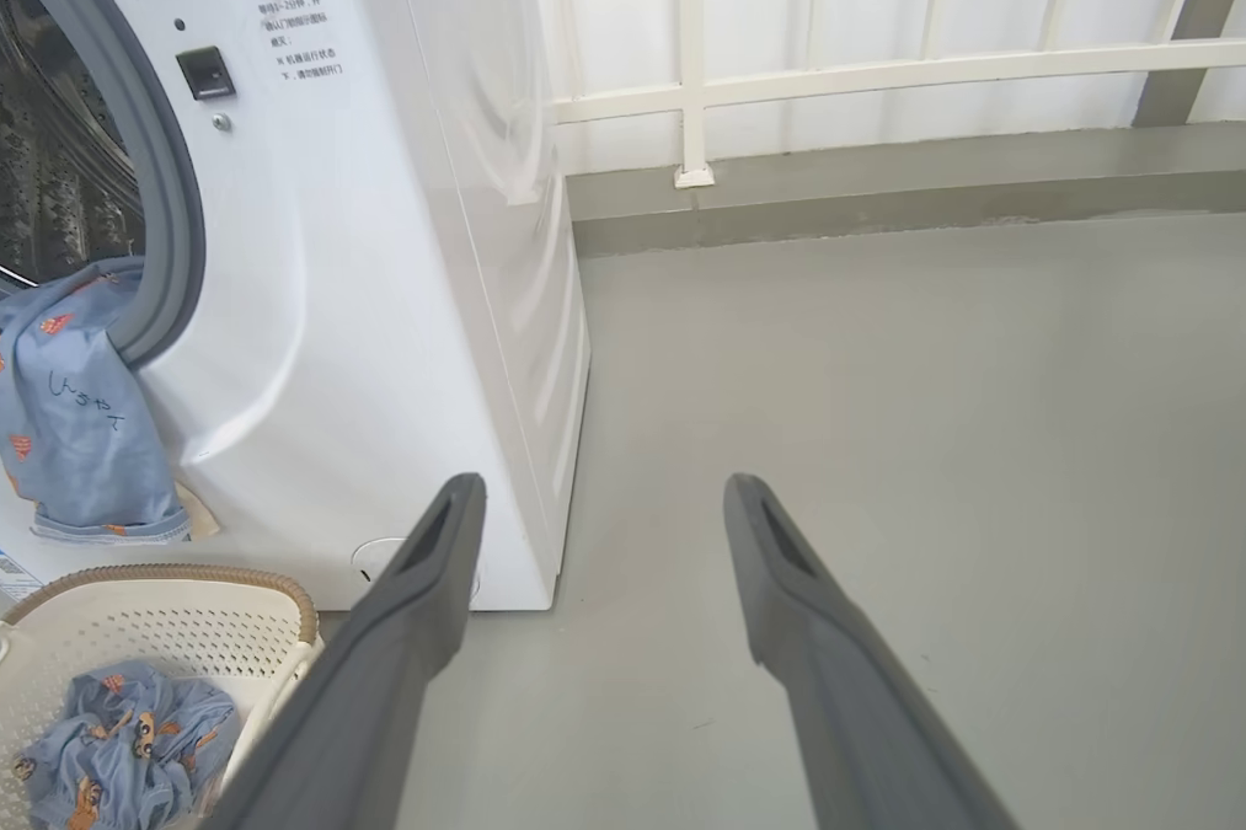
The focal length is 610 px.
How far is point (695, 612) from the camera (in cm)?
51.6
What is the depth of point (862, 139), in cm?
114.4
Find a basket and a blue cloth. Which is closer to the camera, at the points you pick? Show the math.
Basket: at (218, 624), depth ≈ 49.5 cm
Blue cloth: at (53, 386), depth ≈ 38.2 cm
Depths: 38.2 < 49.5
Closer to the camera: blue cloth
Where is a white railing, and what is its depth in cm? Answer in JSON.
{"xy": [688, 97], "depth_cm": 98.5}
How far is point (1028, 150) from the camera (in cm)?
101.9
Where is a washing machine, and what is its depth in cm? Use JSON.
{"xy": [245, 116], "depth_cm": 28.6}
